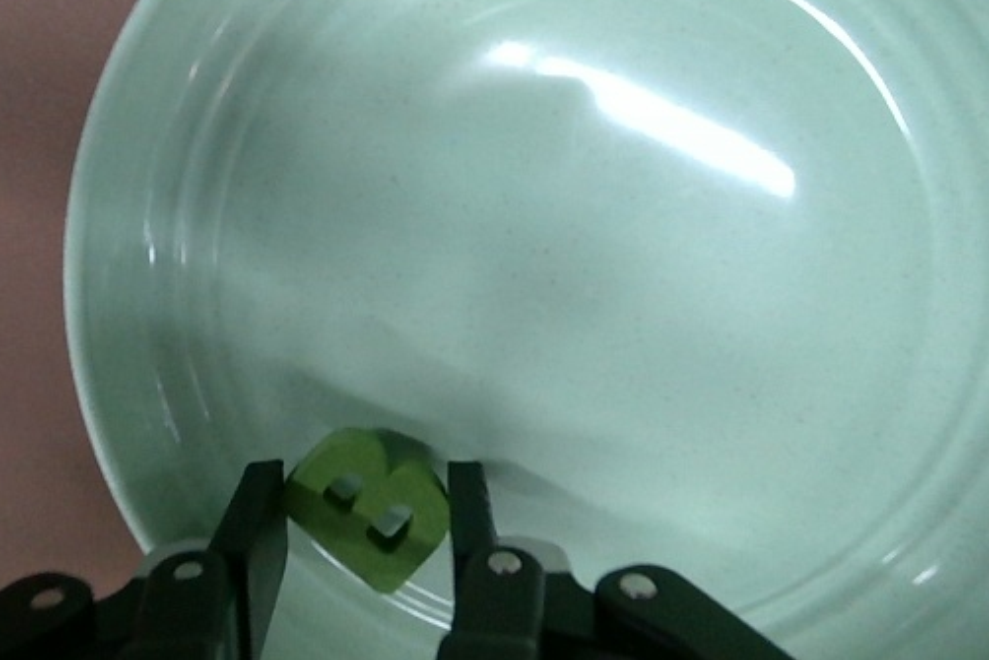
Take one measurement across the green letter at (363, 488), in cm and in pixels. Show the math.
Real size ≈ 3.0 cm
Edges: (317, 446), (432, 551)
Apparent size = √((432 − 317)² + (551 − 446)²) = 156 px
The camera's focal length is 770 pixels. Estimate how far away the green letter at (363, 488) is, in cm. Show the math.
Depth = focal length × real size / apparent size = 770 × 3.0 / 156 = 14.8 cm
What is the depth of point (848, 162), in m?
0.143
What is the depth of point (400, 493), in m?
0.148
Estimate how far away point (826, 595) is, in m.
0.152
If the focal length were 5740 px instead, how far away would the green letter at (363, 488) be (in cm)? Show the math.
Depth = focal length × real size / apparent size = 5740 × 3.0 / 156 = 110.4 cm
